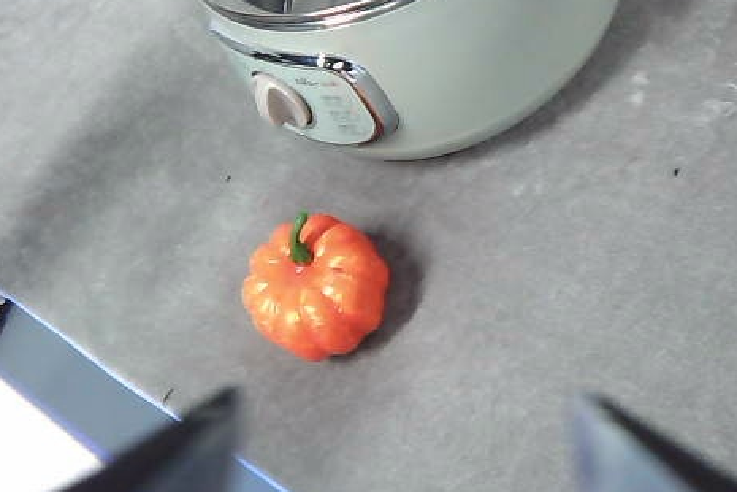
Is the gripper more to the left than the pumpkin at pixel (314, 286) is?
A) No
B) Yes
A) No
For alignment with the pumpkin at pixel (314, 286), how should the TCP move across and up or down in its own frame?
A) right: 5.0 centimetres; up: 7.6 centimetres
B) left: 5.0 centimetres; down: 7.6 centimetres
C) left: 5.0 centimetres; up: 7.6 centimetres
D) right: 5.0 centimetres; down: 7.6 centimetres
B) left: 5.0 centimetres; down: 7.6 centimetres
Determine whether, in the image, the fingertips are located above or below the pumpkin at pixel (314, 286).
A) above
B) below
B) below
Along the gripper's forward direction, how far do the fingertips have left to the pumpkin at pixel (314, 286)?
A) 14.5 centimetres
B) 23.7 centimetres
B) 23.7 centimetres
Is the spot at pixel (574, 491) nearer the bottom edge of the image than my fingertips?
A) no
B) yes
B) yes
